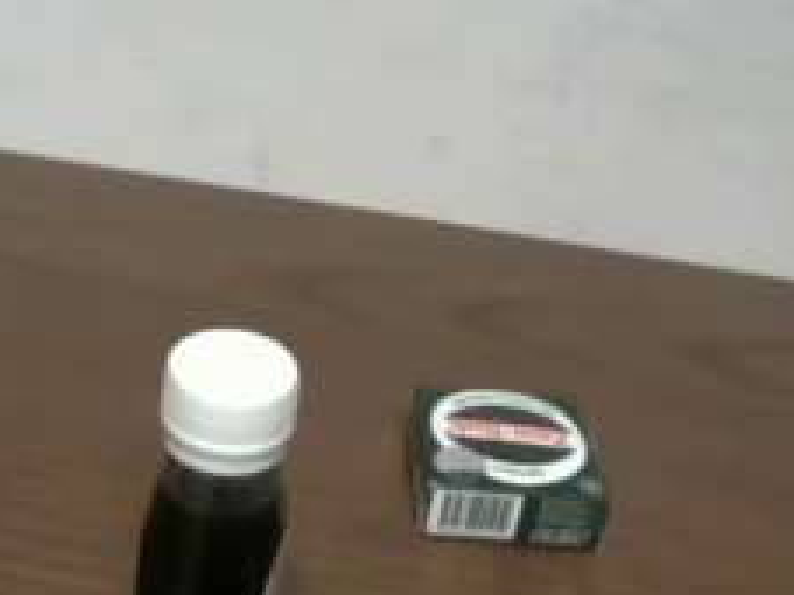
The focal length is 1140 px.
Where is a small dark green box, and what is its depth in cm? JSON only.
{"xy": [508, 477], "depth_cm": 37.9}
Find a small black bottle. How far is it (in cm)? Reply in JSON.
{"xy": [211, 540], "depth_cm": 25.8}
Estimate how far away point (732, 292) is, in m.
0.591
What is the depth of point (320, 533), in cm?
38.2
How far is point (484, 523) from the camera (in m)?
0.385
